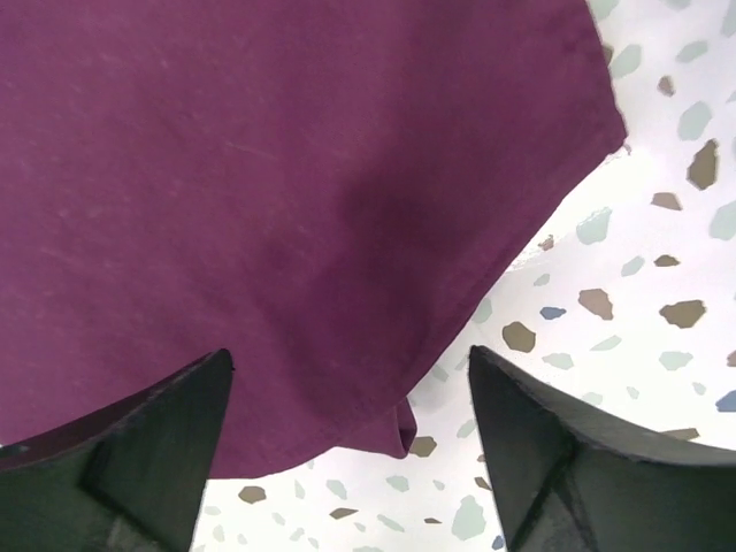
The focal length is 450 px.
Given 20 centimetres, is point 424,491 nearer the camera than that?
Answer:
No
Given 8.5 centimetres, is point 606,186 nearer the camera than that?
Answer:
No
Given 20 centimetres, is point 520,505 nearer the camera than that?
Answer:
Yes
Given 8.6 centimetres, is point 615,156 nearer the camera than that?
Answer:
No
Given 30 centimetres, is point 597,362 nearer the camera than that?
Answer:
Yes
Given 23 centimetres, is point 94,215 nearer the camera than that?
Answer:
Yes
